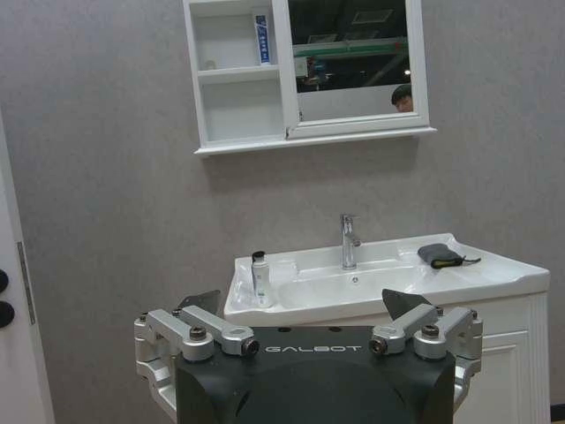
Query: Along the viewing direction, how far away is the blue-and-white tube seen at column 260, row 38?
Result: approximately 109.2 centimetres
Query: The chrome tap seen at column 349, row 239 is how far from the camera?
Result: approximately 113.4 centimetres
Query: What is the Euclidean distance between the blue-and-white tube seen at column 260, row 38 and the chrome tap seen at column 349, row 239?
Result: approximately 69.9 centimetres
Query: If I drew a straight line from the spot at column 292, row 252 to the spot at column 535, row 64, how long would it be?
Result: approximately 107.1 centimetres
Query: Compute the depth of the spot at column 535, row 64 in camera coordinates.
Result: approximately 120.3 centimetres
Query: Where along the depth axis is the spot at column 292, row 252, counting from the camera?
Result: approximately 119.9 centimetres
